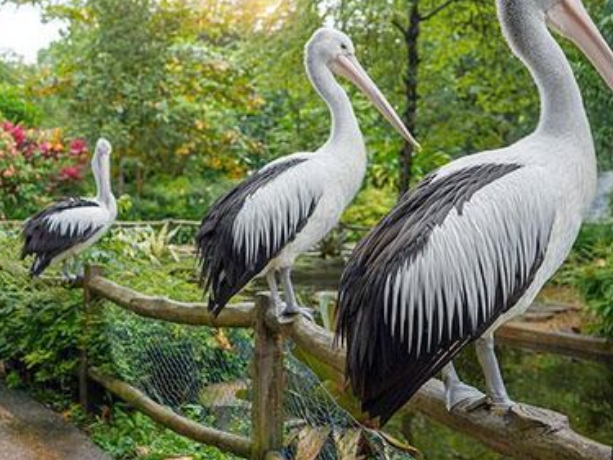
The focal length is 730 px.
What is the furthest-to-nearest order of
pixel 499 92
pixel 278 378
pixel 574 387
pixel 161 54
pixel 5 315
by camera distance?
pixel 161 54, pixel 499 92, pixel 574 387, pixel 5 315, pixel 278 378

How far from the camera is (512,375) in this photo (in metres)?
6.85

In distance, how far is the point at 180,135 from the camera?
44.0ft

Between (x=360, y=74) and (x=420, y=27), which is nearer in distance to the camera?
(x=360, y=74)

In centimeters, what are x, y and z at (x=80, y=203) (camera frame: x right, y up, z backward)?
(-168, 19, -546)

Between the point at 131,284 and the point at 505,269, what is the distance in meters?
3.53

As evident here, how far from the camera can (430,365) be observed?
1.63 m

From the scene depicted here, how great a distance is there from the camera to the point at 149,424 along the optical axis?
164 inches

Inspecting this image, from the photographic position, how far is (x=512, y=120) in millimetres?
14138

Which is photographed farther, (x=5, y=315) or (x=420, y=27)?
(x=420, y=27)

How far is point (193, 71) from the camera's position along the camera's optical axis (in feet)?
44.0

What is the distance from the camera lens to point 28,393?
479 cm

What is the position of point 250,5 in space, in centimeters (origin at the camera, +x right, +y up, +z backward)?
(-74, 298, -974)

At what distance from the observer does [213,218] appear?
310cm

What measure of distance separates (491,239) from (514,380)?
542 cm

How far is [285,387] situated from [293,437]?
9.0 inches

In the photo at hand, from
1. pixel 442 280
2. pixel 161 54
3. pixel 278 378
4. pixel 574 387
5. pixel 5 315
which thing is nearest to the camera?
pixel 442 280

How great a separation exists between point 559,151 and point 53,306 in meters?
3.83

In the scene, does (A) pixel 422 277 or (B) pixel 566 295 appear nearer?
(A) pixel 422 277

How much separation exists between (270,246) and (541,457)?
1.58 meters

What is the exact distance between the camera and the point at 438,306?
165cm

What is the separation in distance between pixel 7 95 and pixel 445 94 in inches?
472

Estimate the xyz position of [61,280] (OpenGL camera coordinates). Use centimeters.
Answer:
(-161, -33, -481)
